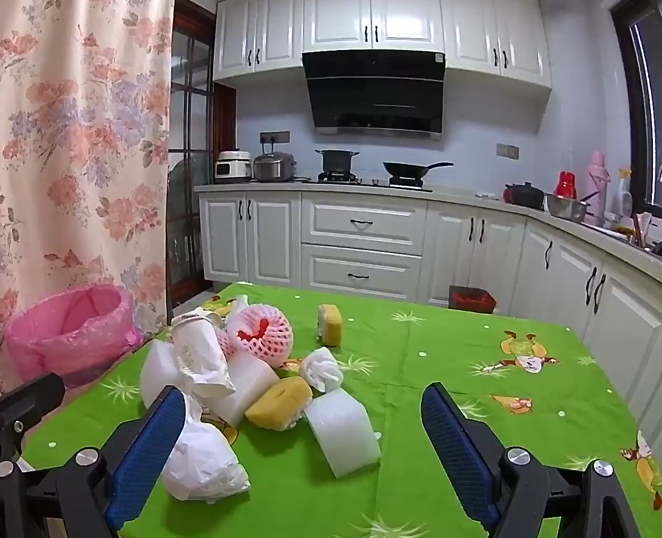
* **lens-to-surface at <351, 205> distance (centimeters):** 188.4
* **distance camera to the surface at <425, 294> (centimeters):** 189.5
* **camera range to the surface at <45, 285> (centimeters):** 52.1
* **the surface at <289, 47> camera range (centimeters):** 187.6
